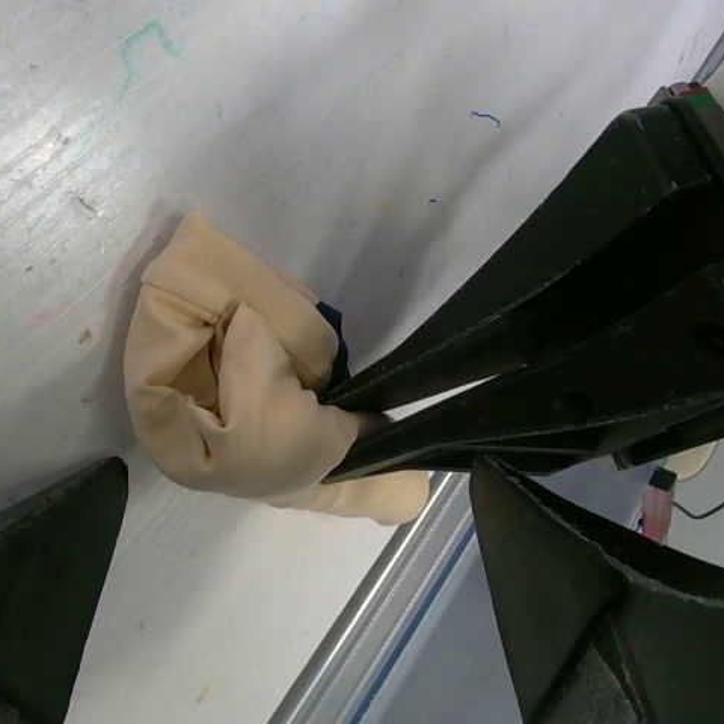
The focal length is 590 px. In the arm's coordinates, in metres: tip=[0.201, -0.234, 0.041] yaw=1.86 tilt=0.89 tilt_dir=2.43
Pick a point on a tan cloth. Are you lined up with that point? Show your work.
Tan cloth: at (233, 347)
Spot straight below the gripper: (295, 462)
Offset right in the picture ~ -0.006 m
Offset up in the picture ~ 0.029 m
Picture right, in the arm's axes = (cos(yaw), sin(yaw)) = (cos(1.86), sin(1.86)) = (-0.285, 0.958)
Picture up, in the arm's axes = (-sin(yaw), cos(yaw)) = (-0.958, -0.285)
Move = offset right * picture right + offset up * picture up = -0.006 * (-0.285, 0.958) + 0.029 * (-0.958, -0.285) = (-0.026, -0.014) m
Target = tip + move = (0.201, -0.234) + (-0.026, -0.014) = (0.175, -0.248) m
Distance to move = sqrt((-0.026)**2 + (-0.014)**2) = 0.030 m
Lined up (within 0.02 m)? 0.030 >= 0.02, so no
